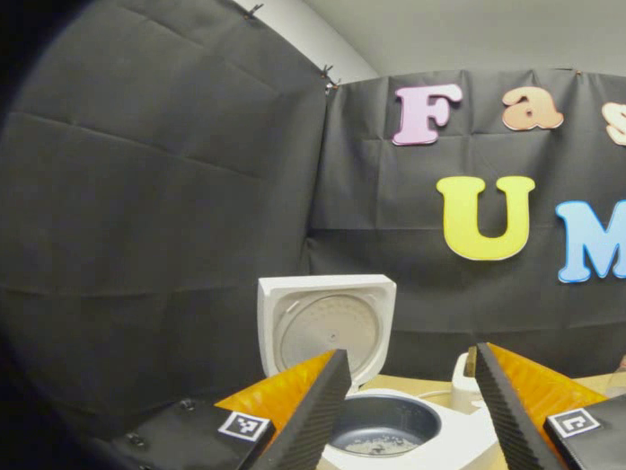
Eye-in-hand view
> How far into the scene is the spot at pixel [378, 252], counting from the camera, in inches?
Maybe 41.0 in.
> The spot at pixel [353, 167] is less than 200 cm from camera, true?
Yes.
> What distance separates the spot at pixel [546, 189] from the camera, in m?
Around 0.720 m.
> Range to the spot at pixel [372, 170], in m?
It's about 1.128 m away.
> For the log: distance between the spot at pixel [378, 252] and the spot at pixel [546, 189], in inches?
I get 26.5 in.
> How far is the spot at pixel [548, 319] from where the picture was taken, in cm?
66.0 cm from the camera.
